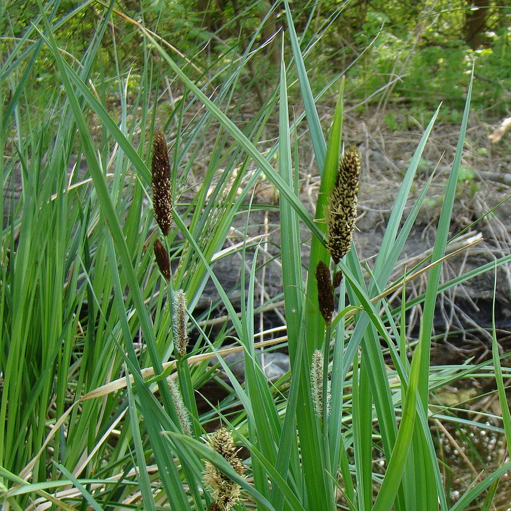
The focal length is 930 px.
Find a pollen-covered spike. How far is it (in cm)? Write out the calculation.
Pixel: (343, 205)
Edges: (335, 261), (351, 146)
Size in pixels = √((351 − 335)² + (261 − 146)²) = 116 px
True size ≈ 4.8 cm
Distance = focal length × true size / size in pixels = 930 × 4.8 / 116 = 38.5 cm
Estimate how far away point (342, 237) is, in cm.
38.3
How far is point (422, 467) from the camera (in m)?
0.501
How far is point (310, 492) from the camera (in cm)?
50.1
